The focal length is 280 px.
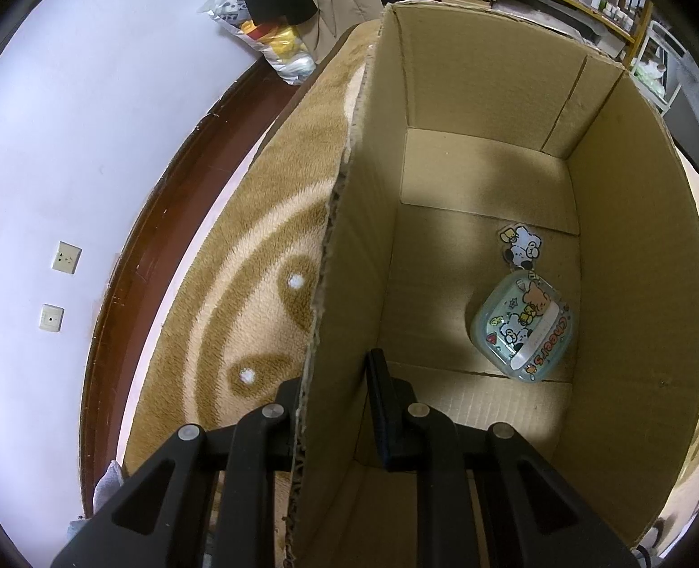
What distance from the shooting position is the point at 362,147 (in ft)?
0.237

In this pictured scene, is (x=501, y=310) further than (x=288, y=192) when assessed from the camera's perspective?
No

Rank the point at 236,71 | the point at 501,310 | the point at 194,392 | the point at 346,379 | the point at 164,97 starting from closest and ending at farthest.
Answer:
the point at 346,379, the point at 501,310, the point at 194,392, the point at 164,97, the point at 236,71

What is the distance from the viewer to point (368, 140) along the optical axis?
0.077 m

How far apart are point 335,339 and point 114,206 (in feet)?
3.080

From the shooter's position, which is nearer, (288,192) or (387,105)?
(387,105)

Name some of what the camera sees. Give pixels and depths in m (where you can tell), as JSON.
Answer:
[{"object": "small dog charm", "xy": [522, 251], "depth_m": 0.149}, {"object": "brown patterned rug", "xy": [259, 263], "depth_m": 0.196}, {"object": "clear cartoon-printed earbud case", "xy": [522, 337]}, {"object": "open cardboard box", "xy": [484, 105], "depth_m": 0.140}]

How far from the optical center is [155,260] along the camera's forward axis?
77.9cm

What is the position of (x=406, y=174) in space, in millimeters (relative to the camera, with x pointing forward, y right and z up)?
(173, 38, 73)

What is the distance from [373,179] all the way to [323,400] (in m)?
0.073

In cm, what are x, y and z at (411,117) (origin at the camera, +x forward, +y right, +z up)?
(17.0, 4.5, 11.9)

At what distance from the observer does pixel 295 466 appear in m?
0.058

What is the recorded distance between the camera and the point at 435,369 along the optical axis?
0.478 feet

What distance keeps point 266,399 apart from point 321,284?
0.480 ft

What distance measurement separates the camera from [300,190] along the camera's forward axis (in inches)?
8.05

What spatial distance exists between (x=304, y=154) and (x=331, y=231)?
18.5cm

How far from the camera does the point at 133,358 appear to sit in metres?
0.742

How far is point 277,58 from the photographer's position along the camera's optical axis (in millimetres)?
687
